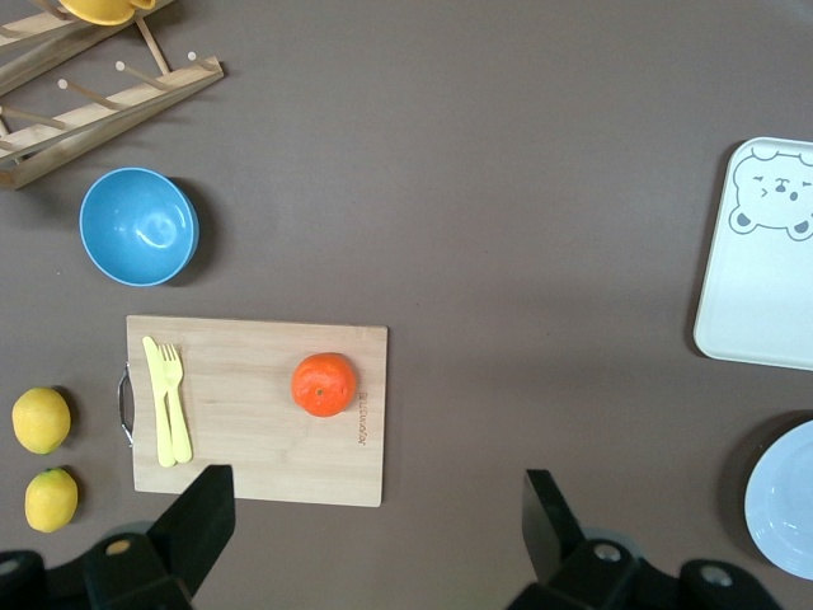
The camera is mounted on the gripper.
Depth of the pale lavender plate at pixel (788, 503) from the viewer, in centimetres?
62.9cm or so.
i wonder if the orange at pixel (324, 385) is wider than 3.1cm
yes
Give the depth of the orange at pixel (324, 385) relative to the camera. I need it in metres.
About 0.567m.
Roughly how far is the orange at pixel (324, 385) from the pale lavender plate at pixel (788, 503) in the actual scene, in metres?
0.611m
